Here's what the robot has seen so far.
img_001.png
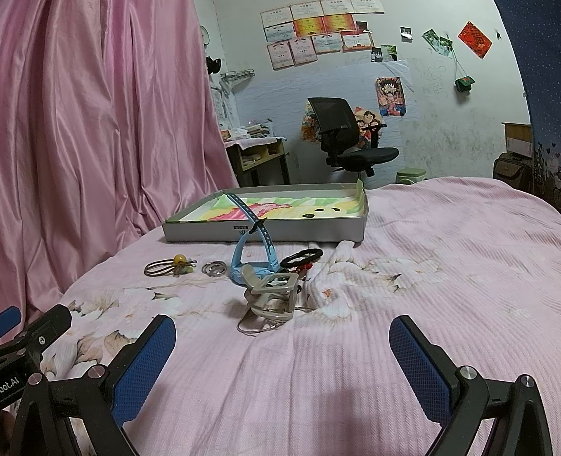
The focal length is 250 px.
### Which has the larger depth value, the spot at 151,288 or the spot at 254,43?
spot at 254,43

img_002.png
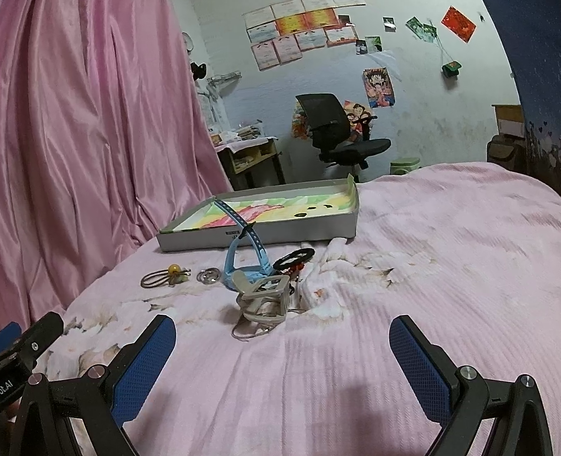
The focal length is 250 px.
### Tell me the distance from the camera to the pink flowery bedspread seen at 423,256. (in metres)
0.249

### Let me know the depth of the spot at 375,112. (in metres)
1.955

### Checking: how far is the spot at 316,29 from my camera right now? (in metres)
1.753

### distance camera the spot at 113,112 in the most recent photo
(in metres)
0.814

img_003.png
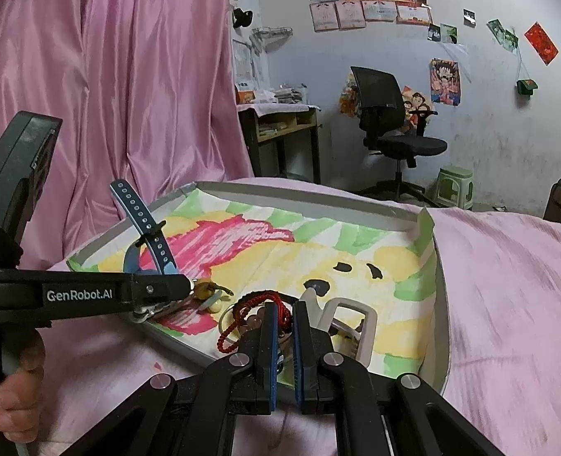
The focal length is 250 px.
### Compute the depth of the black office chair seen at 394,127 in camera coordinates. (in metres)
1.598

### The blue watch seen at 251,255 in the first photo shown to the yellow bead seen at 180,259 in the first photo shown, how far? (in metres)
0.099

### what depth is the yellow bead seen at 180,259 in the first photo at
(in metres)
0.309

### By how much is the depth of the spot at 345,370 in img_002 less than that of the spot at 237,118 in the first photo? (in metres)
2.070

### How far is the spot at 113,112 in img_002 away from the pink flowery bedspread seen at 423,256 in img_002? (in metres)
1.153

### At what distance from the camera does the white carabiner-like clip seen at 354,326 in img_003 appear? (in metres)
0.175

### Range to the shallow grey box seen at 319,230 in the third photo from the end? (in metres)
0.349

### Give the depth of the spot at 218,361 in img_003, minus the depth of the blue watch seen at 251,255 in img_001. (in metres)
-0.281

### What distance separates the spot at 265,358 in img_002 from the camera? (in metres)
0.159

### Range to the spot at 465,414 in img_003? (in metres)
0.093

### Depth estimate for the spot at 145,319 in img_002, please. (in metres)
0.217

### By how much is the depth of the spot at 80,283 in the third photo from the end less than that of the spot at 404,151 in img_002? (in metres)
1.724

